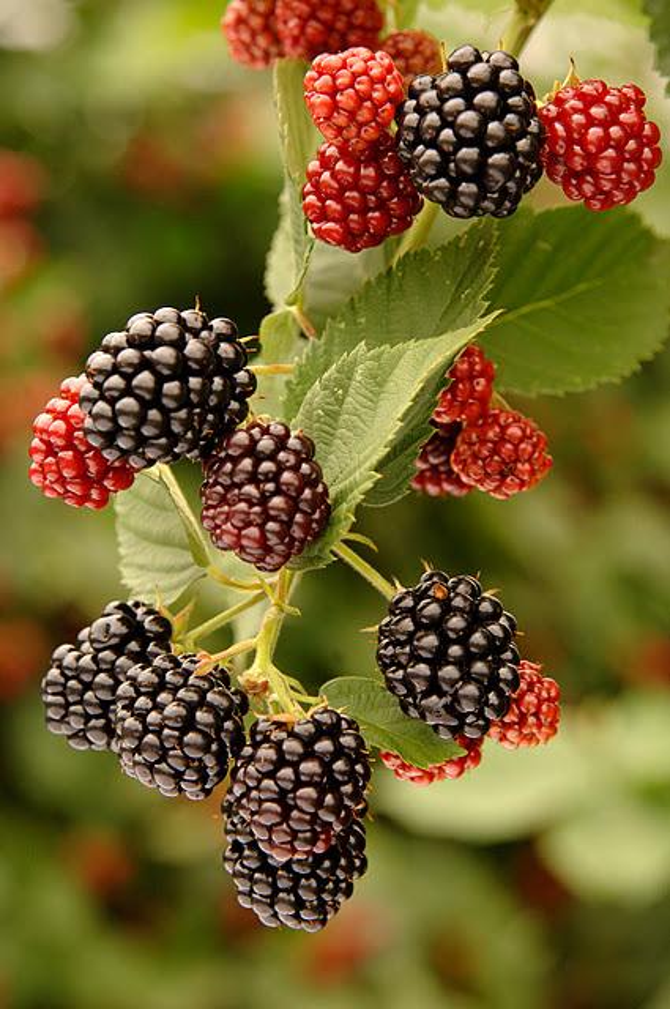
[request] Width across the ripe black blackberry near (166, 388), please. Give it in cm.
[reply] 2.3 cm
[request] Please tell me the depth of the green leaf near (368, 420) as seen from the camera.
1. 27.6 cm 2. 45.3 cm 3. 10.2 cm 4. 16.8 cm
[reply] 1. 27.6 cm
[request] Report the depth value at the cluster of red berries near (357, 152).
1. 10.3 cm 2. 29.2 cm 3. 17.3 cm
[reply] 2. 29.2 cm
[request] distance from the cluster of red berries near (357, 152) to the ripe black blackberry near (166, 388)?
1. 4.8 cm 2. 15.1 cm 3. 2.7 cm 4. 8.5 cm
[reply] 1. 4.8 cm
